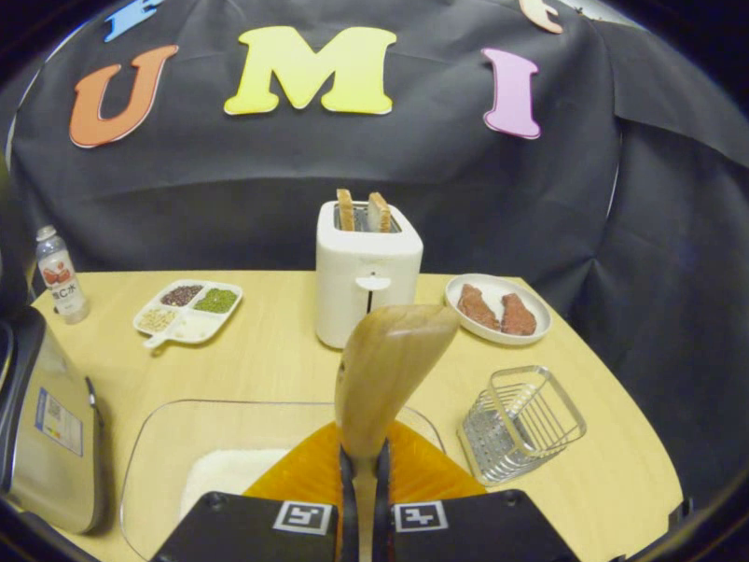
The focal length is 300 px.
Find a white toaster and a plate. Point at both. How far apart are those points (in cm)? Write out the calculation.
White toaster: at (369, 261), depth: about 32.0 cm
Plate: at (493, 287), depth: about 55.6 cm
Gap in the image plane: about 26.4 cm
Depth gap = 55.6 - 32.0 = 23.6 cm
Distance = sqrt(gap in the image plane^2 + depth gap^2) = sqrt(26.4^2 + 23.6^2) = 35.4 cm
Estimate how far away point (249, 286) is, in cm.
52.7
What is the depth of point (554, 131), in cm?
54.7
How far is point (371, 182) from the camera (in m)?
0.605
